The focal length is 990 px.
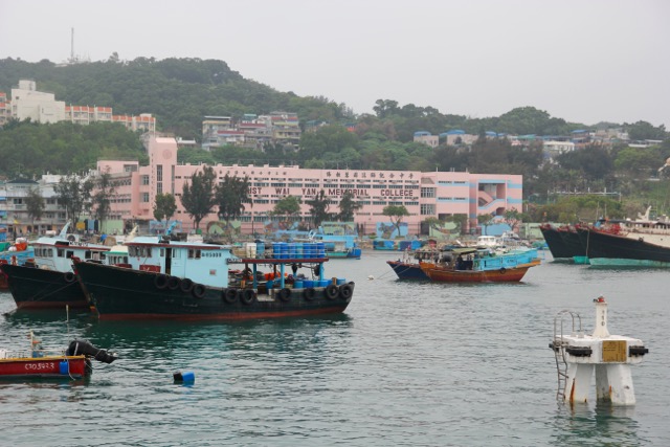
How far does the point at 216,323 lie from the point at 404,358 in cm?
1266

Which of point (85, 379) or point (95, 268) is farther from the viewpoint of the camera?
point (95, 268)

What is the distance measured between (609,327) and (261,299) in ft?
64.4

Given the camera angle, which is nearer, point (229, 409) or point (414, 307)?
point (229, 409)

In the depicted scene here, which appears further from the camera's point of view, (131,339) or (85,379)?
(131,339)

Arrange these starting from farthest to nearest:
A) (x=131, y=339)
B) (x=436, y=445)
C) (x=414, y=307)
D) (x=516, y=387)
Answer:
(x=414, y=307) → (x=131, y=339) → (x=516, y=387) → (x=436, y=445)

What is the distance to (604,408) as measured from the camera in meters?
32.2

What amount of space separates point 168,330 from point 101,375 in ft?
37.5

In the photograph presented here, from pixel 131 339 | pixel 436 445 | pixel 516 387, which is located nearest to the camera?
pixel 436 445

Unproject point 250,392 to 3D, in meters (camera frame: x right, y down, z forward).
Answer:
(-3.02, 6.04, 35.47)

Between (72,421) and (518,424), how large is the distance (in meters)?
14.0

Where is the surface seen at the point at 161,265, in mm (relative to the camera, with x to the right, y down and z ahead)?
(-9032, 2183, 51562)

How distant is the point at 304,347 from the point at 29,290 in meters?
20.0

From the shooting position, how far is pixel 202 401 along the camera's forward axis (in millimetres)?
33875

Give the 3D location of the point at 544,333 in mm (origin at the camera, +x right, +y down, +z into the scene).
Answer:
(11034, 5779, 52000)

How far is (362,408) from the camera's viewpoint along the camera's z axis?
3328cm

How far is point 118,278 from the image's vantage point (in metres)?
49.8

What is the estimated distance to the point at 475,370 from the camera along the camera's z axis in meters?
40.4

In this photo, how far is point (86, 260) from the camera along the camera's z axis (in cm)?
5866

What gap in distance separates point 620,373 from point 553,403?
2.74m

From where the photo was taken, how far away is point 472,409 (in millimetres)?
33281

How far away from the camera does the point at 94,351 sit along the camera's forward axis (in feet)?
122

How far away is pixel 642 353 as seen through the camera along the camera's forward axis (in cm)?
3095
